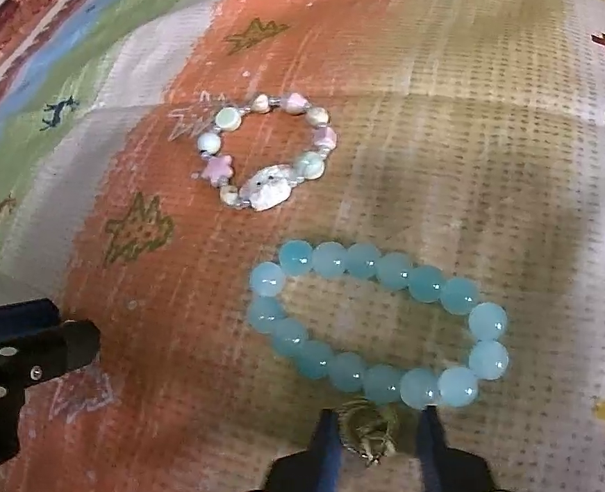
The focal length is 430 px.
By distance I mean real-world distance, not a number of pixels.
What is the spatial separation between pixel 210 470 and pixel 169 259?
81 mm

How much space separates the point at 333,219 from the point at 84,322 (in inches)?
4.16

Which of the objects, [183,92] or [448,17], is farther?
[183,92]

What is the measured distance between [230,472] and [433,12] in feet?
0.74

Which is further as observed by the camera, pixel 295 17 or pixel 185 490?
pixel 295 17

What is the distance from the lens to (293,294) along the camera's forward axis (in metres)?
0.14

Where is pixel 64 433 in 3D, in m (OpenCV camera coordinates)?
(-0.101, 0.069, 0.143)

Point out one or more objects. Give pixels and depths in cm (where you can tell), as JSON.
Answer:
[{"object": "gold earring", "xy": [367, 428], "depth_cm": 11.1}, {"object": "light blue bead bracelet", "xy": [349, 371]}, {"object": "pastel charm bracelet", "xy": [265, 192]}]

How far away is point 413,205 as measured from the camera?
14.2 cm

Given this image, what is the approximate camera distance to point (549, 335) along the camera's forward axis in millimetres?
107

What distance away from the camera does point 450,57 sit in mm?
172

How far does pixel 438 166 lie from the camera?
5.77 inches

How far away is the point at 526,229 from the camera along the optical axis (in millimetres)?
125

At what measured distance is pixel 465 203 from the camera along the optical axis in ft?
0.45

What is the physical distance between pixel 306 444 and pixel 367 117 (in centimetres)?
12.5

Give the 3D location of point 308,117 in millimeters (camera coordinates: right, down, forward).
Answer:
(1, -54, 174)

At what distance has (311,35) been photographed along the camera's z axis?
0.21 m
